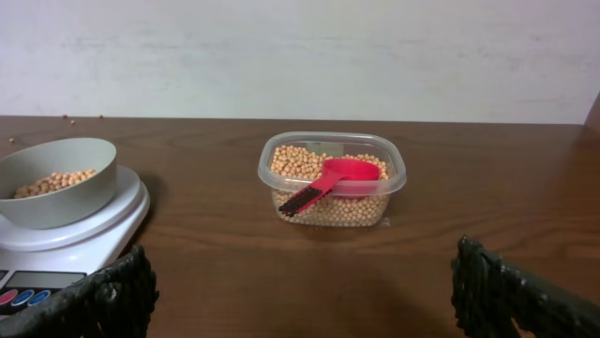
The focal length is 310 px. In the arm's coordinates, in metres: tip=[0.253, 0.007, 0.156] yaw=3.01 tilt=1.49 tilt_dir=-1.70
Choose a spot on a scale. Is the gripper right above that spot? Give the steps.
Scale: at (49, 257)
Going straight down, the gripper lands: below the picture
Error right in the picture ≈ -0.233 m
Error up in the picture ≈ 0.137 m
Picture right, in the arm's axes = (cos(yaw), sin(yaw)) = (cos(3.01), sin(3.01)) = (-0.991, 0.131)
Picture up, in the arm's axes = (-sin(yaw), cos(yaw)) = (-0.131, -0.991)
Move = error right × picture right + error up × picture up = -0.233 × (-0.991, 0.131) + 0.137 × (-0.131, -0.991) = (0.213, -0.166) m
New position = tip + move = (0.253, 0.007) + (0.213, -0.166) = (0.466, -0.159) m
Length of the move = √(0.213² + (-0.166)²) = 0.270 m
Lined up (within 0.02 m)? 0.270 ≥ 0.02, so no
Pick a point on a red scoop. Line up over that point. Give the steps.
Red scoop: at (363, 169)
Going straight down, the gripper lands: below the picture
Error right in the picture ≈ 0.071 m
Error up in the picture ≈ 0.230 m
Picture right, in the arm's axes = (cos(yaw), sin(yaw)) = (cos(3.01), sin(3.01)) = (-0.991, 0.131)
Picture up, in the arm's axes = (-sin(yaw), cos(yaw)) = (-0.131, -0.991)
Move = error right × picture right + error up × picture up = 0.071 × (-0.991, 0.131) + 0.230 × (-0.131, -0.991) = (-0.100, -0.219) m
New position = tip + move = (0.253, 0.007) + (-0.100, -0.219) = (0.153, -0.212) m
Length of the move = √((-0.100)² + (-0.219)²) = 0.241 m
Lined up before the move (within 0.02 m)? 0.241 ≥ 0.02, so no
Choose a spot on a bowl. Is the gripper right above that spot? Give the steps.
Bowl: at (49, 210)
Going straight down, the gripper lands: below the picture
Error right in the picture ≈ -0.222 m
Error up in the picture ≈ 0.147 m
Picture right, in the arm's axes = (cos(yaw), sin(yaw)) = (cos(3.01), sin(3.01)) = (-0.991, 0.131)
Picture up, in the arm's axes = (-sin(yaw), cos(yaw)) = (-0.131, -0.991)
Move = error right × picture right + error up × picture up = -0.222 × (-0.991, 0.131) + 0.147 × (-0.131, -0.991) = (0.201, -0.175) m
New position = tip + move = (0.253, 0.007) + (0.201, -0.175) = (0.454, -0.168) m
Length of the move = √(0.201² + (-0.175)²) = 0.267 m
Lined up (within 0.02 m)? 0.267 ≥ 0.02, so no
